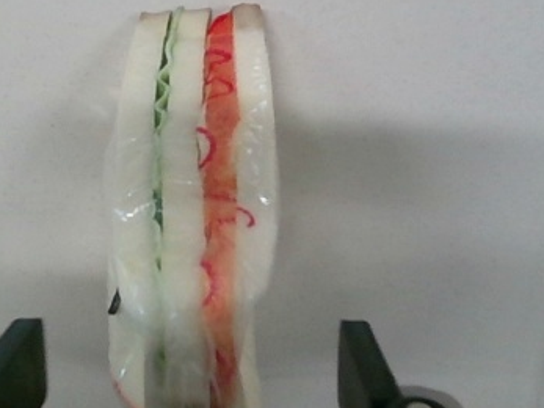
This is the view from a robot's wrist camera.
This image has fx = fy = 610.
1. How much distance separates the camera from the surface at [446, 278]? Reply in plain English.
Seen from the camera, the surface at [446, 278] lies at a depth of 26.7 centimeters.
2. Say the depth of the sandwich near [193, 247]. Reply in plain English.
The sandwich near [193, 247] sits 17.4 centimeters from the camera.
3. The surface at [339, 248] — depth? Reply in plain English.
The surface at [339, 248] sits 25.8 centimeters from the camera.
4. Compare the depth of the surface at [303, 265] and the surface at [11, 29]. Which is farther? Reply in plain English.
Comparing the surface at [303, 265] with the surface at [11, 29], the object at greater depth is the surface at [303, 265].
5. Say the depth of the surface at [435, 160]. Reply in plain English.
The surface at [435, 160] has a depth from the camera of 25.0 centimeters.
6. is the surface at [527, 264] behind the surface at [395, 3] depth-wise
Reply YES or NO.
YES
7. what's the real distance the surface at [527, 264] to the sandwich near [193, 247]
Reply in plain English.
The real-world distance between the surface at [527, 264] and the sandwich near [193, 247] is approximately 16.2 centimeters.
